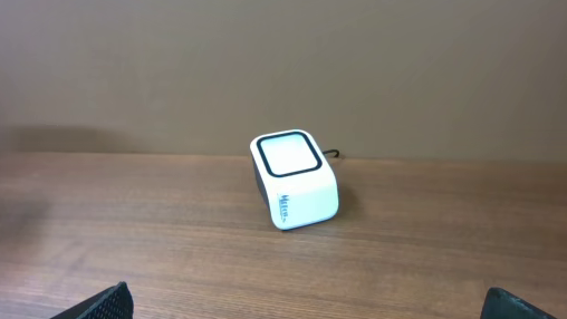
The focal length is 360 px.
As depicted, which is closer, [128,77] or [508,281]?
[508,281]

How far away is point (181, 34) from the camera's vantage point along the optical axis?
0.628 metres

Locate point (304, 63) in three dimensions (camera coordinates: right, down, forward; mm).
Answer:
(34, -155, 589)

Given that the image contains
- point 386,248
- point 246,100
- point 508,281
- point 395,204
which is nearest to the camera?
point 508,281

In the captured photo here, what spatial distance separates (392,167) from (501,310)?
0.519 metres

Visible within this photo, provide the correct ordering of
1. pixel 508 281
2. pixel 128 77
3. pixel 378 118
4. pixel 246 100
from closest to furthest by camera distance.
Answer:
1. pixel 508 281
2. pixel 378 118
3. pixel 246 100
4. pixel 128 77

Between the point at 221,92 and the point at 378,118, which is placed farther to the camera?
the point at 221,92

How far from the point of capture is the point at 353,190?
53.1cm

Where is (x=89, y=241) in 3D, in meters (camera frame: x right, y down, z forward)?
(-0.249, 0.106, 0.478)

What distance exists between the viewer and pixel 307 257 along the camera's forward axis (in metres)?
0.402

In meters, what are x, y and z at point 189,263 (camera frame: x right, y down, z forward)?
(-0.106, 0.119, 0.414)

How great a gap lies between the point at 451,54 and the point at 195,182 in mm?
445

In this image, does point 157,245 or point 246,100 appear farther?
point 246,100

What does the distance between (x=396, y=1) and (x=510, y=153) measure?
11.73 inches

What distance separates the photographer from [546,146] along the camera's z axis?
0.535 metres

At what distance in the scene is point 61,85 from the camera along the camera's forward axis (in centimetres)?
74.4

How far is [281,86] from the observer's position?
2.022 ft

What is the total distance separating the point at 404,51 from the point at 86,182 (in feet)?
1.890

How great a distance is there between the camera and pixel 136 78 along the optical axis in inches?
27.16

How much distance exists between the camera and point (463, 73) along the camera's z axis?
527 millimetres

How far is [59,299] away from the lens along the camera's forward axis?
38.1cm

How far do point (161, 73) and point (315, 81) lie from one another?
28.3cm
